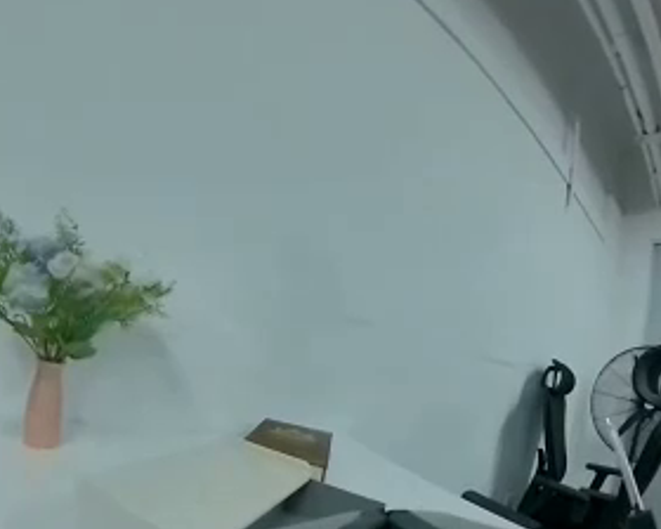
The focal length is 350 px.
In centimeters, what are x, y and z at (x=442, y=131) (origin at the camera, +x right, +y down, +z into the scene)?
(37.0, -46.8, 117.6)

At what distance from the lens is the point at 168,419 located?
0.661 metres

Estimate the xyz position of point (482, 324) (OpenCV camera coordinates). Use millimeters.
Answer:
(583, 222, 1272)

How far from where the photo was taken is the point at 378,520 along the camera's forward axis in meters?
0.090

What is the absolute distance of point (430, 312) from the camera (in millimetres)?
1105

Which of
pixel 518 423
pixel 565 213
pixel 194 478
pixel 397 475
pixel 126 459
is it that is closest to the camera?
pixel 194 478

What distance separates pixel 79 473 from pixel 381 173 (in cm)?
95.3

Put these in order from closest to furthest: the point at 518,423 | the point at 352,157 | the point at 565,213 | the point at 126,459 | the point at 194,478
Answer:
the point at 194,478 < the point at 126,459 < the point at 352,157 < the point at 518,423 < the point at 565,213

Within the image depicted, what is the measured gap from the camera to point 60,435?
1.532 ft

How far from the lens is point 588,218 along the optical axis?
2016 mm

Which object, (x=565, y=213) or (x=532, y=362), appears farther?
(x=565, y=213)

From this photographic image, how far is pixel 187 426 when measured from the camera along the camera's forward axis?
2.229 feet

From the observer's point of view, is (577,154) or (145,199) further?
(577,154)

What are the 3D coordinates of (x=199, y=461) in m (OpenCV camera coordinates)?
(-0.166, 0.232, 0.385)

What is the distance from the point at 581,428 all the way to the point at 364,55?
2.670 m

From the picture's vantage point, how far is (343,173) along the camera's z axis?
93.7 cm

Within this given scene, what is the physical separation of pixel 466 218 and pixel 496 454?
1075mm

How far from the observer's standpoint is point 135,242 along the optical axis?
2.173 feet

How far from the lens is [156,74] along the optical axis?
69.3cm

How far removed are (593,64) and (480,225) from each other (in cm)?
194.7

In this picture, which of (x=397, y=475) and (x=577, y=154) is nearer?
(x=397, y=475)

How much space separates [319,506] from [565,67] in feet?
8.825

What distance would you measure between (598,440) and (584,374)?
1.917ft
